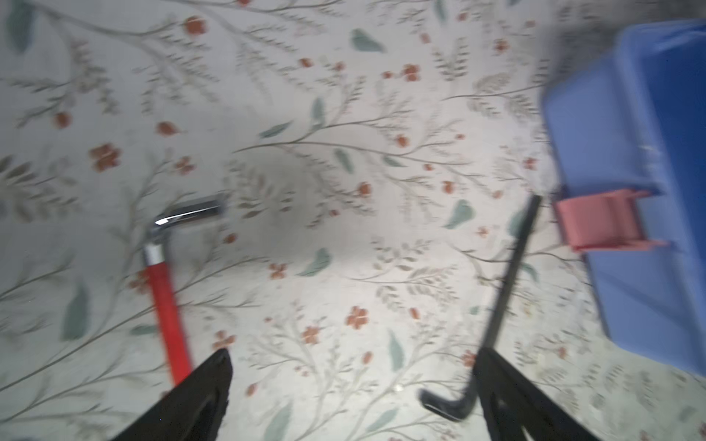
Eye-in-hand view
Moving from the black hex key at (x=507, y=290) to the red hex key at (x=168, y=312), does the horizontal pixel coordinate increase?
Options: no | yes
no
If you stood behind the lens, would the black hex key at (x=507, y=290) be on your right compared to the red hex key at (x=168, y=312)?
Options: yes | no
yes
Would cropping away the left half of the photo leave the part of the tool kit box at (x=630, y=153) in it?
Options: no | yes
yes
